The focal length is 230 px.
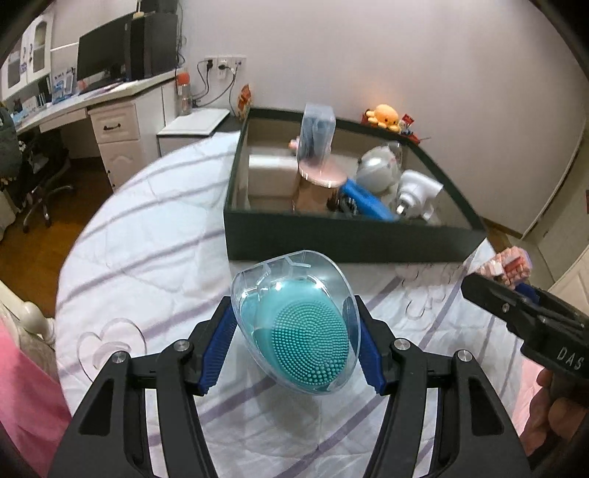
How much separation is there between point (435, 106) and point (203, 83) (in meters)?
1.44

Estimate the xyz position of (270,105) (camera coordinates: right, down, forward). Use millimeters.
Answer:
(-110, -797, 1154)

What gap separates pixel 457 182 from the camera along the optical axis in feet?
4.72

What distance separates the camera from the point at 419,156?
30.7 cm

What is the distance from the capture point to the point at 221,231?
19.4 centimetres

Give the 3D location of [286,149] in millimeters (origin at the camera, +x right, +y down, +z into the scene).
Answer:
(-4, -135, 313)

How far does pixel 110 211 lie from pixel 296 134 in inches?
10.74

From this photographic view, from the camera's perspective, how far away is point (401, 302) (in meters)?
0.18

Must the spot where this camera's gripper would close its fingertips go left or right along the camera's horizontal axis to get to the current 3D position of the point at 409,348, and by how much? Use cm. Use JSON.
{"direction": "right", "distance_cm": 4.6}

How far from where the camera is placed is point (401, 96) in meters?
1.04

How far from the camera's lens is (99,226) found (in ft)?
0.56

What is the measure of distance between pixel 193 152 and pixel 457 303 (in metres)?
0.37

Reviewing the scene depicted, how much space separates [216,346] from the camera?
81 mm

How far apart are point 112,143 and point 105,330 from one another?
3.556 feet

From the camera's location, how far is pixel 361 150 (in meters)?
0.34

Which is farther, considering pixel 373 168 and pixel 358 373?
pixel 373 168

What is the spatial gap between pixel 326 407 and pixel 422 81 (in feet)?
5.11

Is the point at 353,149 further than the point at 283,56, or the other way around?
the point at 283,56

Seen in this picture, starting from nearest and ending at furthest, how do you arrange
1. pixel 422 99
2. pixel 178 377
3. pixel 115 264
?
pixel 178 377 < pixel 115 264 < pixel 422 99

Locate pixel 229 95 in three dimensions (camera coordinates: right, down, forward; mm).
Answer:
(-346, -854, 1094)

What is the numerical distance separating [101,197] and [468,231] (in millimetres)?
1761

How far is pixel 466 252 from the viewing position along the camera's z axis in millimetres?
199

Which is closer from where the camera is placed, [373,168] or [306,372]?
[306,372]

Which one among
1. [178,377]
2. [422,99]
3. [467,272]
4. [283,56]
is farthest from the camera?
[422,99]

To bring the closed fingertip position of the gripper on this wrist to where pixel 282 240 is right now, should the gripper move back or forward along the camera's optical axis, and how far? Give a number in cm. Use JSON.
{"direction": "forward", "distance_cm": 3.2}

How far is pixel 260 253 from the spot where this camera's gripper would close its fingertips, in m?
0.05

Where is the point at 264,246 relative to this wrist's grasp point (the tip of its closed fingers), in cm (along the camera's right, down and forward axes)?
(-1.8, -3.1, 3.6)
